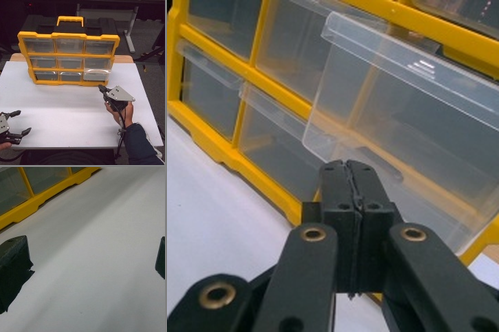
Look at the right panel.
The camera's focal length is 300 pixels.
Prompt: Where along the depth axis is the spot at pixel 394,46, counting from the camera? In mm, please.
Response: Its depth is about 134 millimeters.

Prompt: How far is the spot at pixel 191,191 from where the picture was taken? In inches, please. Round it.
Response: 11 inches from the camera.

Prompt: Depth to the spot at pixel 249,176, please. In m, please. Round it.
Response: The depth is 0.32 meters.

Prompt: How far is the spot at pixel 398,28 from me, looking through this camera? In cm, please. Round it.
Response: Looks like 20 centimeters.

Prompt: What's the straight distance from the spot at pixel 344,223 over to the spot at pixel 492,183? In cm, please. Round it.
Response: 10 centimeters

